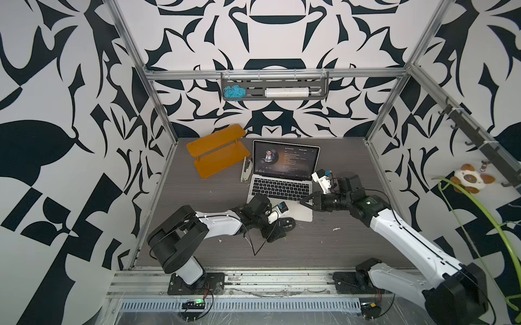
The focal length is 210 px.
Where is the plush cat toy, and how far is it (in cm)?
(469, 178), 61.2 cm
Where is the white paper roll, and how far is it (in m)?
(298, 93), 0.915 m
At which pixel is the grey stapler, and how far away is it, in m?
(247, 164), 1.076 m
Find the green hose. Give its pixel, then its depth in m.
(447, 180), 0.686 m
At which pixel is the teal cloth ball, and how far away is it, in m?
(235, 92), 0.922 m
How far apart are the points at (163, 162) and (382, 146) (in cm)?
123.6
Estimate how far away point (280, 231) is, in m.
0.764
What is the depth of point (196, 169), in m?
1.073
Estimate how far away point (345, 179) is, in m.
0.616
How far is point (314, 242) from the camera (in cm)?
85.1
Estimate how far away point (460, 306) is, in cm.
38.4
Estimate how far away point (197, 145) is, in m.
1.013
